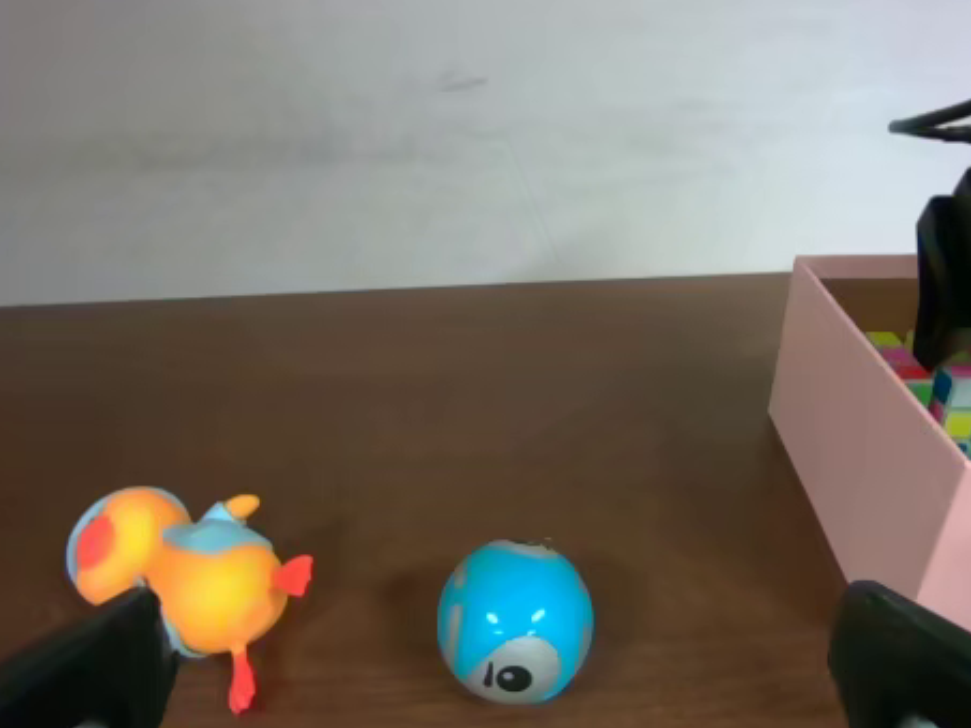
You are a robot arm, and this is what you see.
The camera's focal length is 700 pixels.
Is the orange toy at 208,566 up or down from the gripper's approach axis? Down
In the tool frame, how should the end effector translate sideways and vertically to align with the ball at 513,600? Right 2mm / down 106mm
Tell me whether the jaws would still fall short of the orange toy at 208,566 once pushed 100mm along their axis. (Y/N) Y
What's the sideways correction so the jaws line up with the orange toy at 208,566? Left 117mm
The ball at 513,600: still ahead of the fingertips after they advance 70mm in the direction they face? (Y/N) Y
